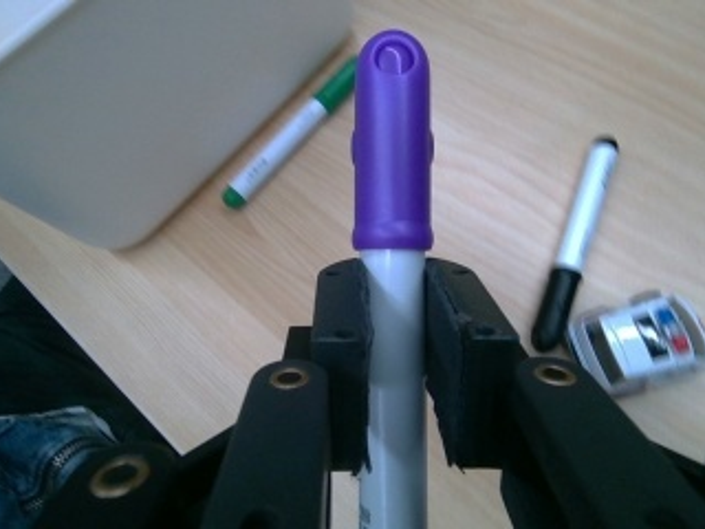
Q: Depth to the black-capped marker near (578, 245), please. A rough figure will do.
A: Looks like 10 inches.
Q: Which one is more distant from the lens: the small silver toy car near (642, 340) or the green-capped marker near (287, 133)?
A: My answer is the green-capped marker.
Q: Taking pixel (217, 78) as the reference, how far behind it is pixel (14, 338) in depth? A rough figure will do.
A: 5 inches, approximately.
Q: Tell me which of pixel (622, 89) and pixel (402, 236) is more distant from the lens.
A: Pixel (622, 89) is further.
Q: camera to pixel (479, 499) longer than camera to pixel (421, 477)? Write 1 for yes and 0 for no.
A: 1
